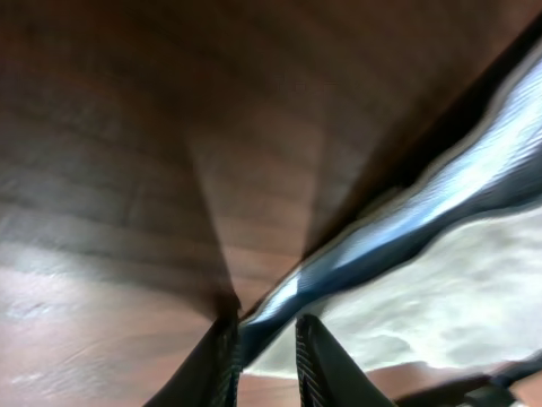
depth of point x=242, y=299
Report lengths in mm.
Close to 90mm.

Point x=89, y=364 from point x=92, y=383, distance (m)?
Looks like 0.013m.

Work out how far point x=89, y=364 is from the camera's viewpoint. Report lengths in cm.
Depth: 9.0cm.

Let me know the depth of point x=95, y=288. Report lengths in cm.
It's about 6.7cm away.

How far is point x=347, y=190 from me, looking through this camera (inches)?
Depth: 2.8in.

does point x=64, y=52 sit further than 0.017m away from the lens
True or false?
True

